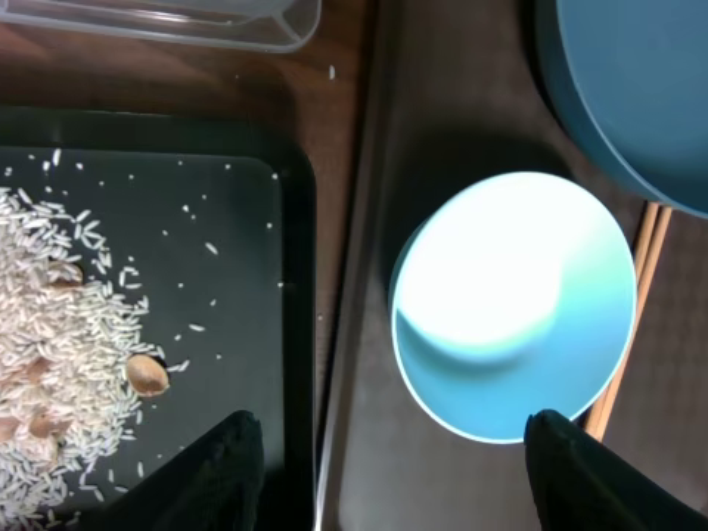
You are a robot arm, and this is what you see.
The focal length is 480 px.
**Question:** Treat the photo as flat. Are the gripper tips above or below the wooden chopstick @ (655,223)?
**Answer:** The gripper tips appear below the wooden chopstick @ (655,223) in the photo.

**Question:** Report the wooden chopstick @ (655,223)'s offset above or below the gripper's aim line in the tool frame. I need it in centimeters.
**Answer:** The gripper should go 2.7 centimeters down.

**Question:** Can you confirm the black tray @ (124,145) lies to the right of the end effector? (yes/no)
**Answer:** no

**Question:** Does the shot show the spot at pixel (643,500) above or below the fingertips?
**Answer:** The spot at pixel (643,500) appears below the fingertips in the shot.

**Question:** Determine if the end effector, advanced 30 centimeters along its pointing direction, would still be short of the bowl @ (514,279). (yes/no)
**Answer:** no

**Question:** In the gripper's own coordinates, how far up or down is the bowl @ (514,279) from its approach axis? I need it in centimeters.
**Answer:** Go 4.5 centimeters down.

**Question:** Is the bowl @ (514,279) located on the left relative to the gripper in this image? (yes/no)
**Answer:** no

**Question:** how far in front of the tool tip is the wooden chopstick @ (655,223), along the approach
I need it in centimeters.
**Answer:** Close to 18.9 centimeters.

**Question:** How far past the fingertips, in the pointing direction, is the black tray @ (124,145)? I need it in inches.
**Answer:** Close to 5.0 inches.

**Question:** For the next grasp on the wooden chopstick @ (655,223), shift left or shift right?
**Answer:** Right, judging by the image.

